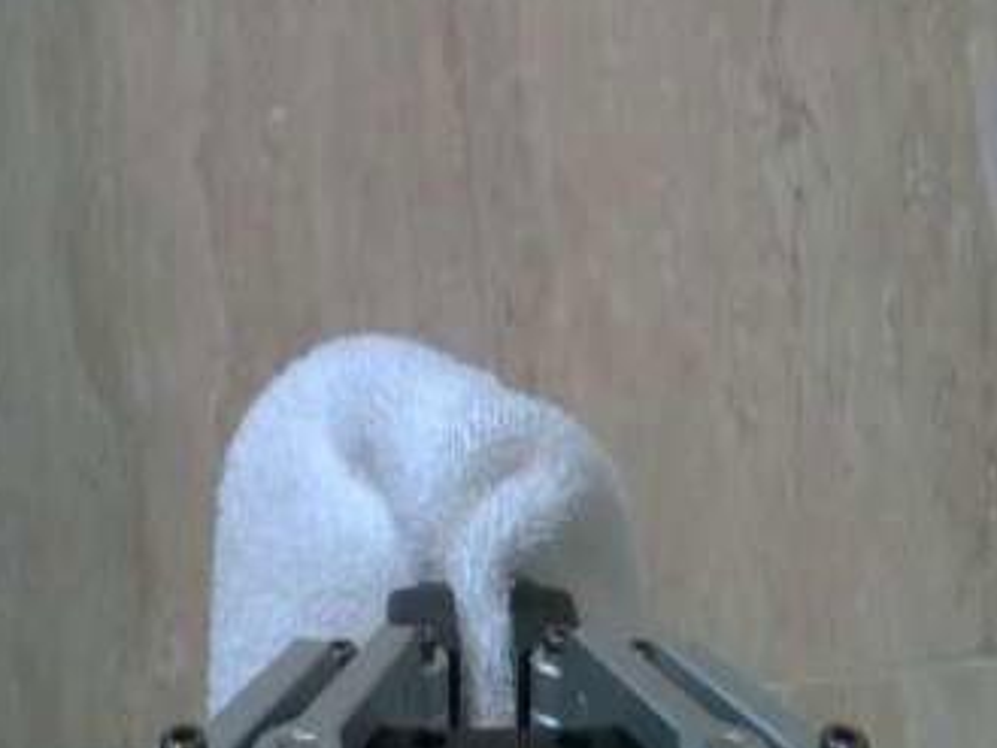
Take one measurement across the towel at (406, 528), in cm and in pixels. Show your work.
Actual size ≈ 9.6 cm
Opposite edges: (216, 520), (628, 538)
Size in pixels = √((628 − 216)² + (538 − 520)²) = 412 px
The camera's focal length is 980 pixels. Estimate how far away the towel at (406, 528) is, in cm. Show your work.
Depth = focal length × actual size ÷ size in pixels = 980 × 9.6 ÷ 412 = 22.8 cm
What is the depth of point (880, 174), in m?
0.354
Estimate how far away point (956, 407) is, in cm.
35.5
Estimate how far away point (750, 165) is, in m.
0.359
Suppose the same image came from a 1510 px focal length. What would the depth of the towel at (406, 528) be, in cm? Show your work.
Depth = focal length × actual size ÷ size in pixels = 1510 × 9.6 ÷ 412 = 35.2 cm
